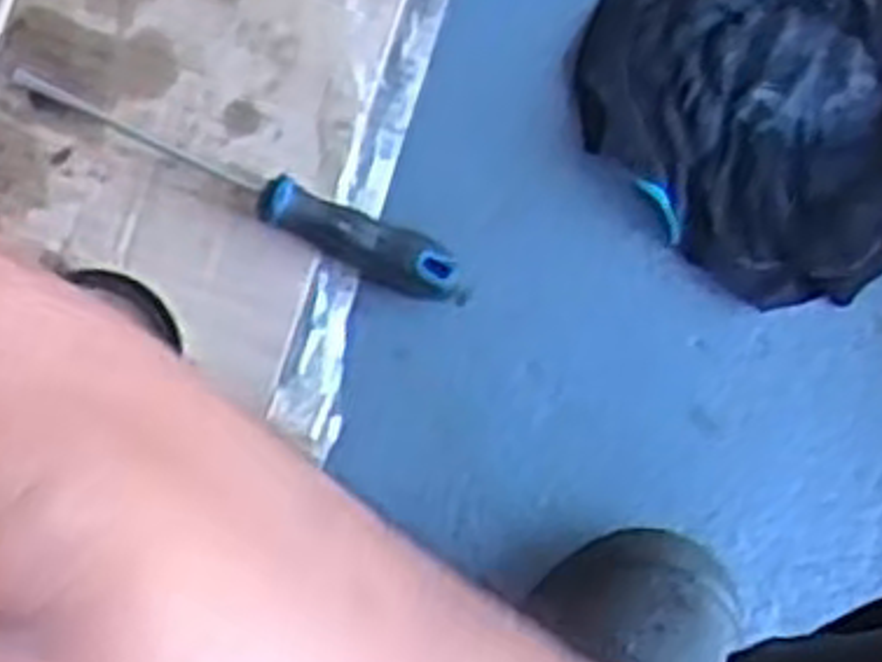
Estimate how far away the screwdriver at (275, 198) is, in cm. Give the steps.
Edges: (14, 83), (458, 271)
Actual span parallel to the image plane ≈ 21.8 cm
Span in the image = sqrt((458 - 14)^2 + (271 - 83)^2) = 482 px
Focal length ≈ 1590 px
Depth = focal length * actual span / span in the image = 1590 * 21.8 / 482 = 71.9 cm
